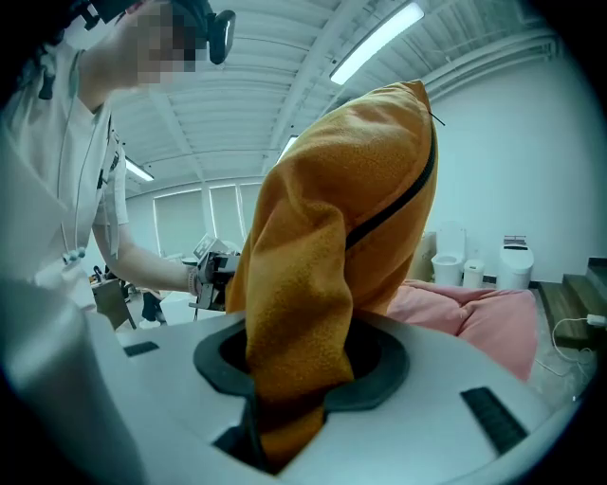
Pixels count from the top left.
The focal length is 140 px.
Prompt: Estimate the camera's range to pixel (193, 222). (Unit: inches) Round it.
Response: Pixel (193, 222) sits 149 inches from the camera.

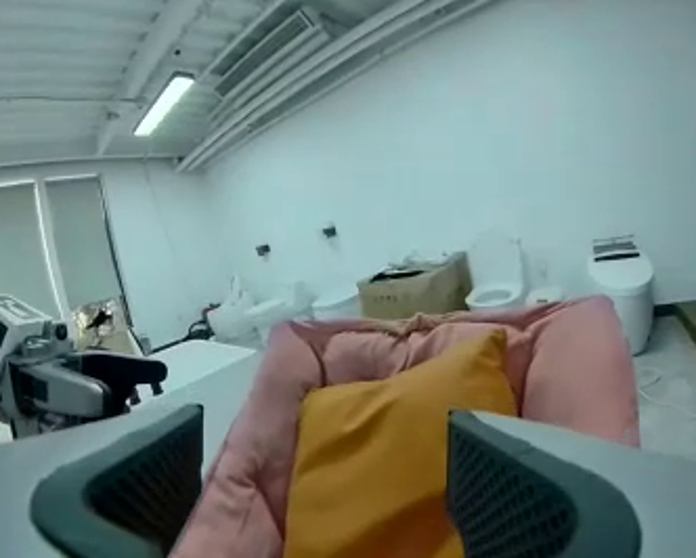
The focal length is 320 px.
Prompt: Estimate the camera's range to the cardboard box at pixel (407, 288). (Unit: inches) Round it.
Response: The cardboard box at pixel (407, 288) sits 79 inches from the camera.

